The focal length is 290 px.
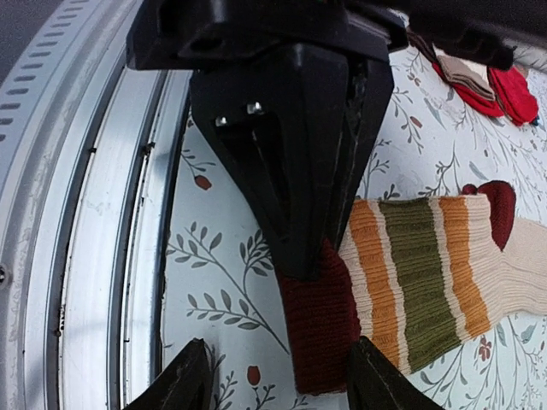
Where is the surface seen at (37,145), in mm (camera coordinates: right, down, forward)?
(-121, -29, 112)

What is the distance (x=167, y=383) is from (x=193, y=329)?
0.043m

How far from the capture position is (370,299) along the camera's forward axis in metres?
0.118

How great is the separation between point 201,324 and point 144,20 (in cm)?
10.9

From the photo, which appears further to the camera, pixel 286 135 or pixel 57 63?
pixel 57 63

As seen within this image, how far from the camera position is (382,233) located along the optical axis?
0.425 ft

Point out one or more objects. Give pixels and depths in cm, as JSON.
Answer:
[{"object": "maroon cuff", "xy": [320, 334], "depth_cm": 9.6}, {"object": "metal rail", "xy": [102, 214], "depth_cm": 11.3}]

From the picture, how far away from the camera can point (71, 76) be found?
13.2 centimetres

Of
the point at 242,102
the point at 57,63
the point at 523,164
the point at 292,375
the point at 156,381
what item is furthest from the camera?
the point at 523,164

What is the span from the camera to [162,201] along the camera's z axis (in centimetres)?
12.3

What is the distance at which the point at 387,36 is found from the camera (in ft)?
0.326

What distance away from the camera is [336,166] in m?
0.087

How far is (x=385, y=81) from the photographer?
89 mm

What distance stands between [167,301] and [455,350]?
15.6 cm

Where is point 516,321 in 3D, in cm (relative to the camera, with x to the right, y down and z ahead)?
(17.7, 8.7, 15.0)

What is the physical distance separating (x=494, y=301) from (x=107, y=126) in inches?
9.21

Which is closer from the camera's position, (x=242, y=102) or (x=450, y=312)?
(x=242, y=102)

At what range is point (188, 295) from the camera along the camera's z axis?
111mm
